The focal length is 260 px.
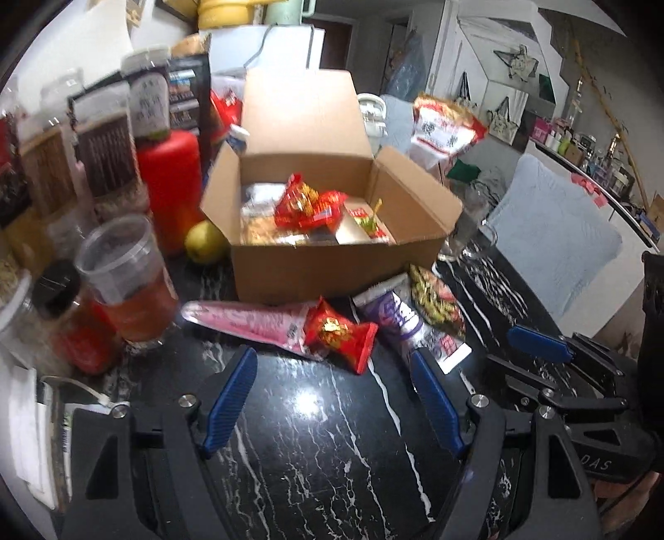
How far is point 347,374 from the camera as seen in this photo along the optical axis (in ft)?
0.750

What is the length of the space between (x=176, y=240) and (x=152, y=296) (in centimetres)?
12.8

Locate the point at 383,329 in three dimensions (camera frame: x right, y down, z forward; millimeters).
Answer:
(53, 49, 251)

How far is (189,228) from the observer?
0.289m

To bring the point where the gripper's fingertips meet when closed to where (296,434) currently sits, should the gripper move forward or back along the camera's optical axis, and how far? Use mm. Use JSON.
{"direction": "forward", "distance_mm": 52}

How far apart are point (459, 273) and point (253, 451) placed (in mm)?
359

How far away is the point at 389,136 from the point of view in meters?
0.820

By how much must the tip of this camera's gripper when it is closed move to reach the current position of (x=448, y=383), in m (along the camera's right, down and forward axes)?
(0.044, 0.003, -0.049)

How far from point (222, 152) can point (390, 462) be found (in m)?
0.393

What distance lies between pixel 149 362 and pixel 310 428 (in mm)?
169

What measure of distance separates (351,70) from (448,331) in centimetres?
391.4

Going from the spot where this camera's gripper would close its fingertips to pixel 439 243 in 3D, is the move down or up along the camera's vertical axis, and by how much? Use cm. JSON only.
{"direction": "up", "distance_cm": 7.7}

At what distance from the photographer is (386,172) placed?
38.4cm

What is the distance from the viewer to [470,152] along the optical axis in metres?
1.919

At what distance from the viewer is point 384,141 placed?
2.748 feet

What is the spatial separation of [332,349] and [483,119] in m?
2.605

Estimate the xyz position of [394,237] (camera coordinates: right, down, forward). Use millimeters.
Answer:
(99, -68, 386)

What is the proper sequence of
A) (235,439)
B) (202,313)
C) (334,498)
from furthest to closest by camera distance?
(202,313)
(235,439)
(334,498)

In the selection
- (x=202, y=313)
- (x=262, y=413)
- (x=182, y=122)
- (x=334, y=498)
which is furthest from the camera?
(x=182, y=122)

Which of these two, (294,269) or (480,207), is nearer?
(294,269)

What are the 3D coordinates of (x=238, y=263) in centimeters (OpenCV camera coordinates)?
(-8.2, -1.5, 21.7)

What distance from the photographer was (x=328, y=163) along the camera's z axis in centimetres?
40.4

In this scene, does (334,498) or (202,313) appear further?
(202,313)

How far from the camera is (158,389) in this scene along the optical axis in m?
0.182

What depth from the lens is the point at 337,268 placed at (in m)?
0.249

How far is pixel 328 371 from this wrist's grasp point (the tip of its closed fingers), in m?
0.110

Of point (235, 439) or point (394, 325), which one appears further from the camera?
point (394, 325)
